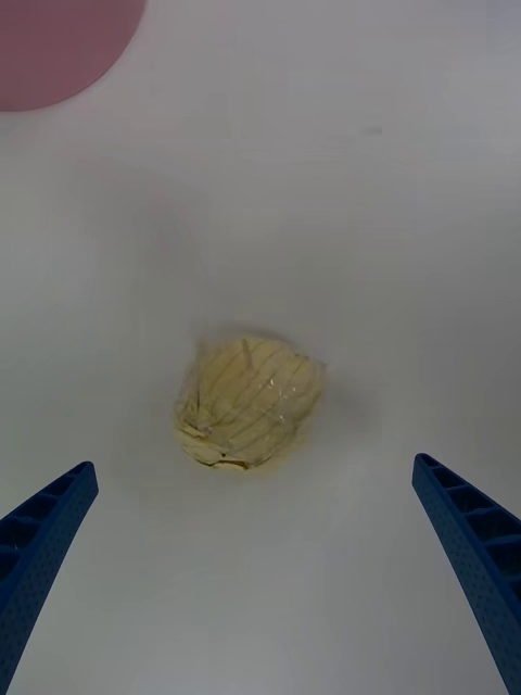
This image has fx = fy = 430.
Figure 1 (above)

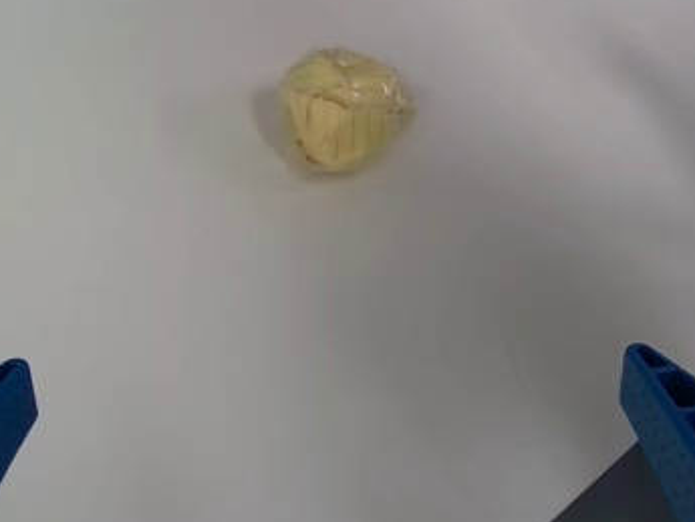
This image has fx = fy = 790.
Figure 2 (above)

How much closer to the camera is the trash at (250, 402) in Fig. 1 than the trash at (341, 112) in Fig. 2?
222 millimeters
